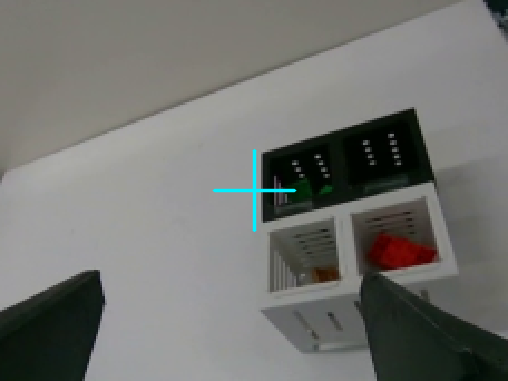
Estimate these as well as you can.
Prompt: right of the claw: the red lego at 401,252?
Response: Yes.

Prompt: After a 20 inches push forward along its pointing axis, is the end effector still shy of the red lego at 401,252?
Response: No.

